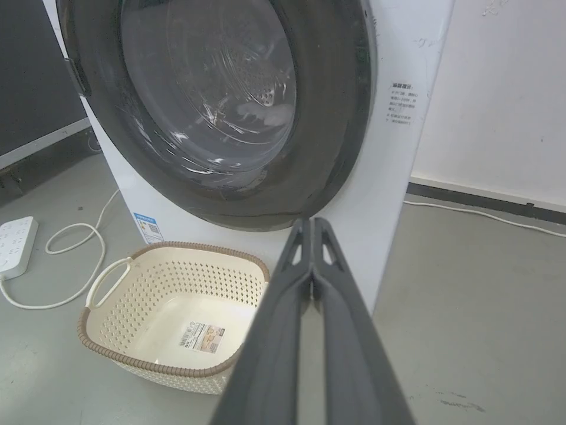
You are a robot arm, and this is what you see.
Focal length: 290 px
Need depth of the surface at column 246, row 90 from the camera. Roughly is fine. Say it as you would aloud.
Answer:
forty-four centimetres
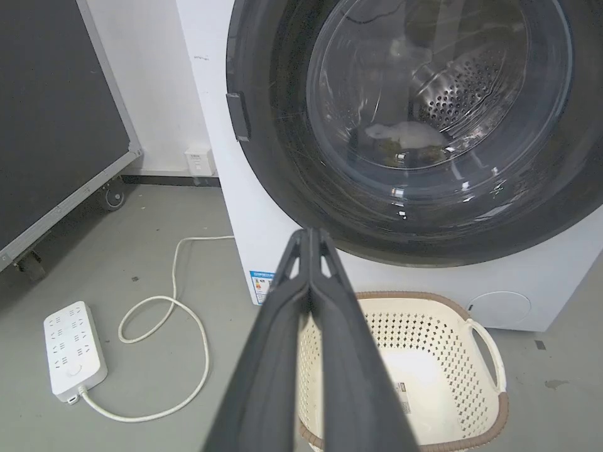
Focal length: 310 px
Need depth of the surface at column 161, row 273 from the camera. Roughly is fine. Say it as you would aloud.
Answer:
eighty-six centimetres
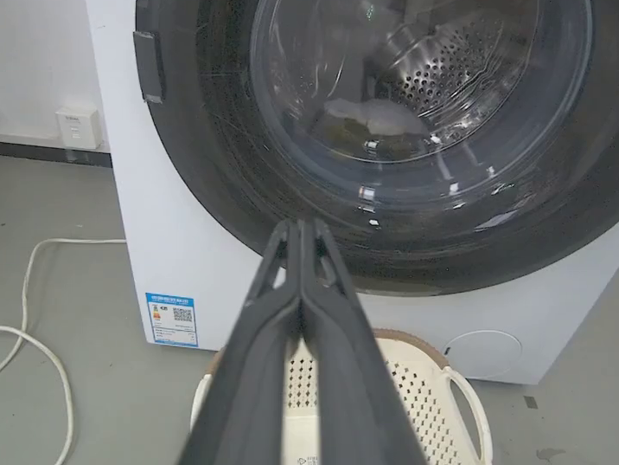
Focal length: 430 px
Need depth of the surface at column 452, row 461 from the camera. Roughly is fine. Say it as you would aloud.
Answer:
forty-nine centimetres
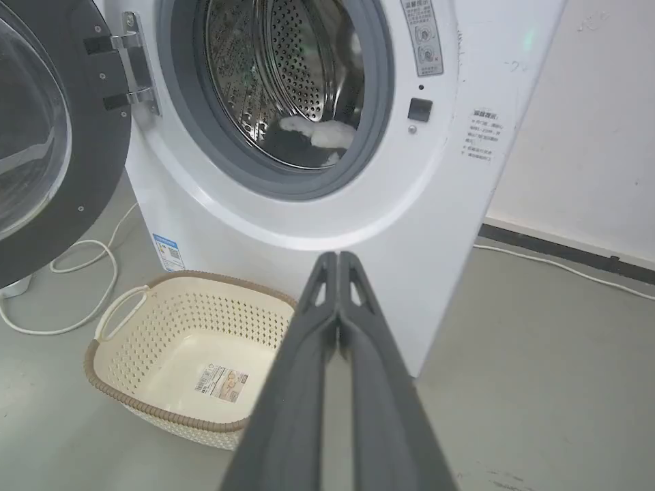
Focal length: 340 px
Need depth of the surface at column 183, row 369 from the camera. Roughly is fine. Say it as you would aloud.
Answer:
sixty-two centimetres
